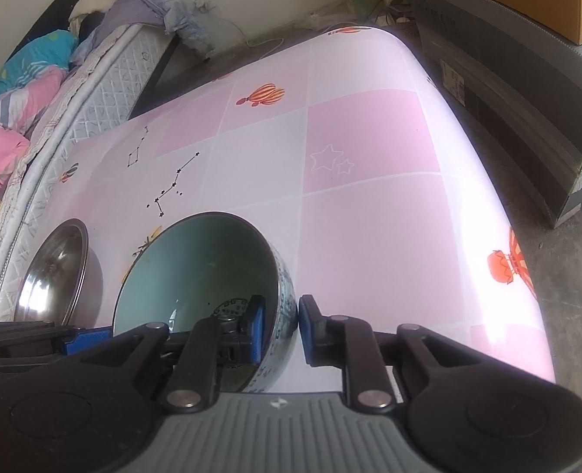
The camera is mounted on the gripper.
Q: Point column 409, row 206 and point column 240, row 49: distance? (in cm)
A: Close to 165.4 cm.
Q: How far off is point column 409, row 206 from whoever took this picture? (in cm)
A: Maybe 19.4 cm.
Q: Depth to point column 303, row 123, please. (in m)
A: Maybe 0.272 m.
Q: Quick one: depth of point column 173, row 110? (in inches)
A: Maybe 16.2 in.
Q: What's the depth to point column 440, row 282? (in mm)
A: Roughly 165 mm.
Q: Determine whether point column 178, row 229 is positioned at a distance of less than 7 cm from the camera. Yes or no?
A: no
